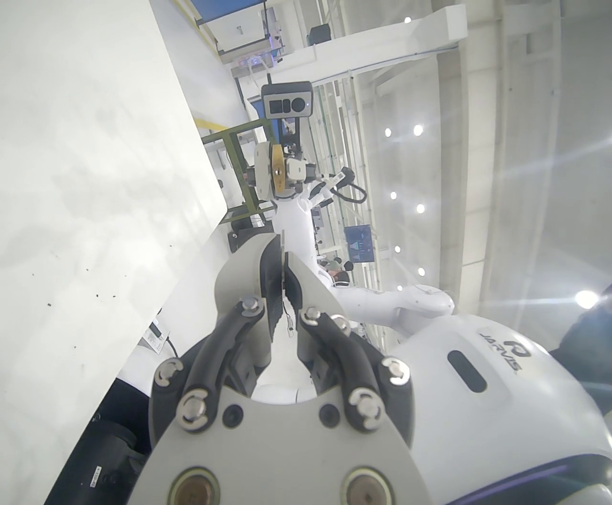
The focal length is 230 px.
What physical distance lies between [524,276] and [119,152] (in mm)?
4888

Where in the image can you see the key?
(282, 238)

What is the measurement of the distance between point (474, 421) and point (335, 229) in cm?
497.8

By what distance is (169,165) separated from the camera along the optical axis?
44.3 centimetres

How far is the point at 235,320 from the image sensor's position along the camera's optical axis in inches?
3.42

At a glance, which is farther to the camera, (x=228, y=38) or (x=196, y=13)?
(x=228, y=38)

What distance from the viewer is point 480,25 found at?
2464mm

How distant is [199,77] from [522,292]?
5672 millimetres

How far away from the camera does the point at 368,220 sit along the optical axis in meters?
5.481

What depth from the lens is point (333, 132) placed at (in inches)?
195.49

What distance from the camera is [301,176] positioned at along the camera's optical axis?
0.253 metres

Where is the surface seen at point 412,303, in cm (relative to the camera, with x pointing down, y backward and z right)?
(11.6, -53.5, 29.1)

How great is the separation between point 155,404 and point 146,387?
2.128 feet

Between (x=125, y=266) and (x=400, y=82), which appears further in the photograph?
(x=400, y=82)

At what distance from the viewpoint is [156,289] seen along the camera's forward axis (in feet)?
1.064

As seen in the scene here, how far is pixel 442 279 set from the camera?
482.1cm

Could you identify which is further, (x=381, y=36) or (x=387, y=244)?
(x=387, y=244)

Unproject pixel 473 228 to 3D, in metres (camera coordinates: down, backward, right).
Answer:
(-0.451, -3.823, 3.171)
